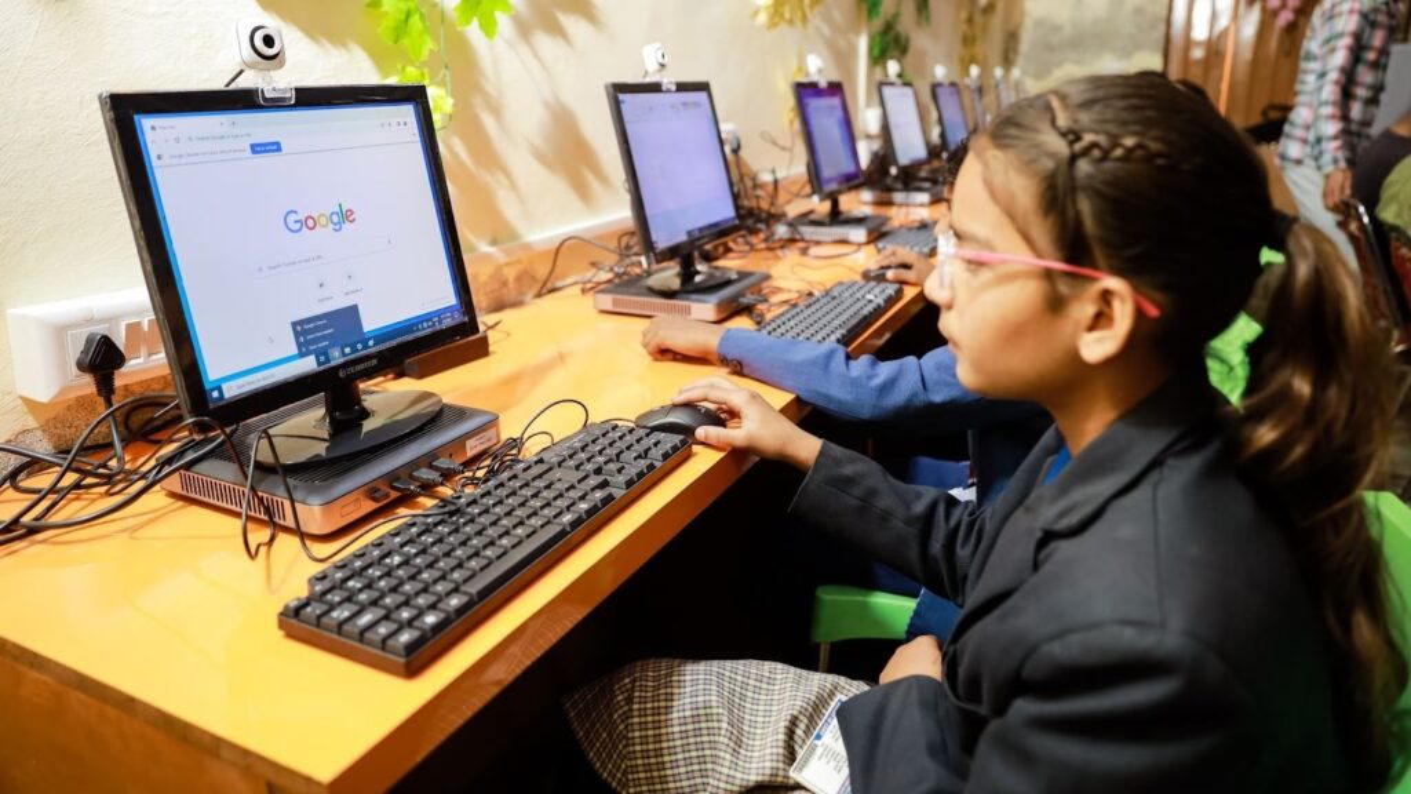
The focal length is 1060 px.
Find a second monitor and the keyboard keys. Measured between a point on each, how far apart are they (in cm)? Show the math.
Second monitor: pixel (677, 201), depth ≈ 152.5 cm
Keyboard keys: pixel (474, 549), depth ≈ 74.5 cm
Difference in the image plane ≈ 40.5 cm
Depth difference = 152.5 - 74.5 = 78.0 cm
Total distance = √(difference in the image plane² + depth difference²) = √(40.5² + 78.0²) = 87.9 cm
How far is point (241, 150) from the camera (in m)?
0.846
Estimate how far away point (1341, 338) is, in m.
0.674
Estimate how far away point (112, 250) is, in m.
1.055
